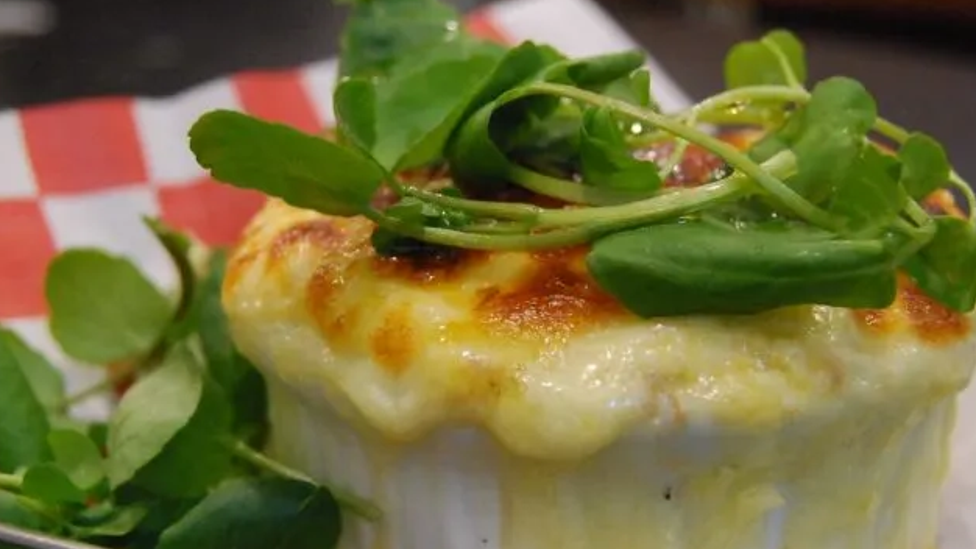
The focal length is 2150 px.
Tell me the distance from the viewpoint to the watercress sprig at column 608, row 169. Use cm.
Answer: about 25.7 centimetres
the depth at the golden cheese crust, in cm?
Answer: about 24.2 centimetres
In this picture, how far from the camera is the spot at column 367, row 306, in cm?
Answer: about 25.2 centimetres
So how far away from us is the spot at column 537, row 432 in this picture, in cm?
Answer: about 23.7 centimetres
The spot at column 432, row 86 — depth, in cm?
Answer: about 27.2 centimetres
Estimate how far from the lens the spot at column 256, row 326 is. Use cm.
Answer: about 26.3 centimetres
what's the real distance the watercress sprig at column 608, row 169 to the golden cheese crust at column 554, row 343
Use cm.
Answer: about 2.7 centimetres
